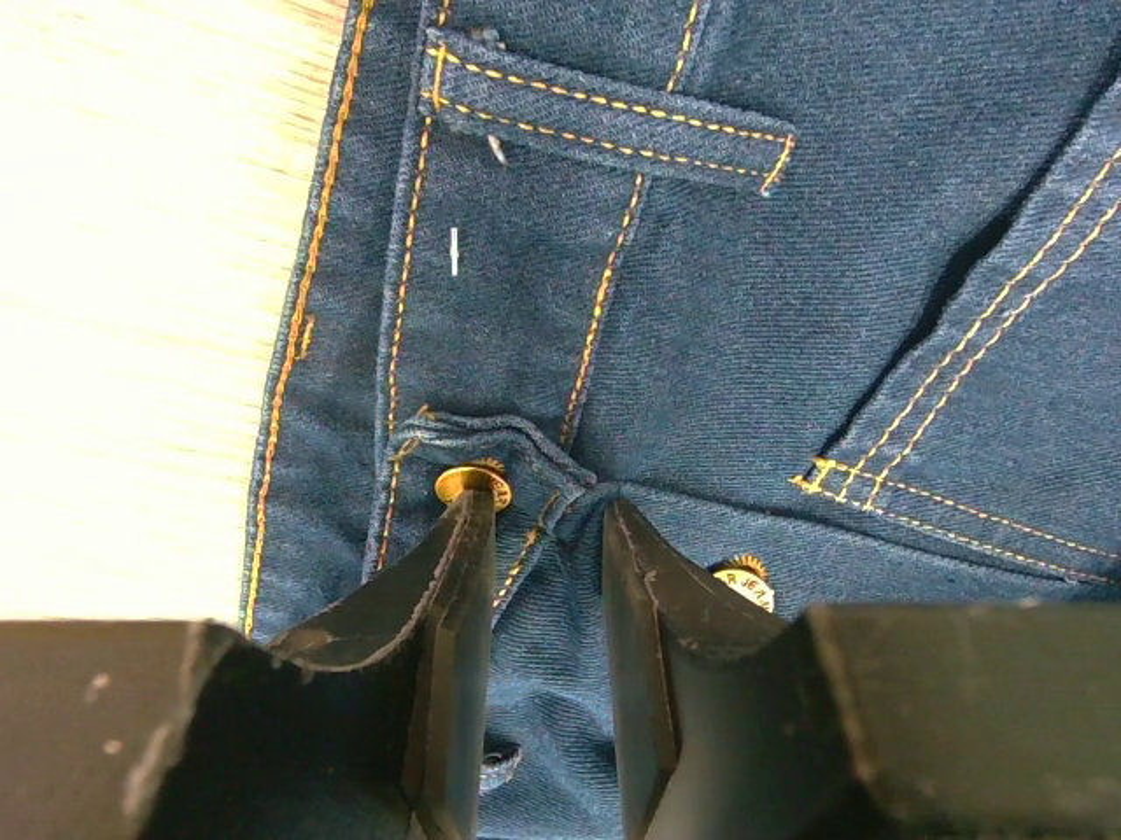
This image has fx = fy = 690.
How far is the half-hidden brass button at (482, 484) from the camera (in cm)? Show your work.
Real size ~ 1.5 cm
Edges: (438, 477), (512, 490)
Size in the image = sqrt((512 - 438)**2 + (490 - 477)**2) = 75 px
Distance from the camera = focal length * real size / size in the image = 690 * 1.5 / 75 = 13.8 cm
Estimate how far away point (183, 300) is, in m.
0.132
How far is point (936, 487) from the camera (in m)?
0.148
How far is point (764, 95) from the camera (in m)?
0.109
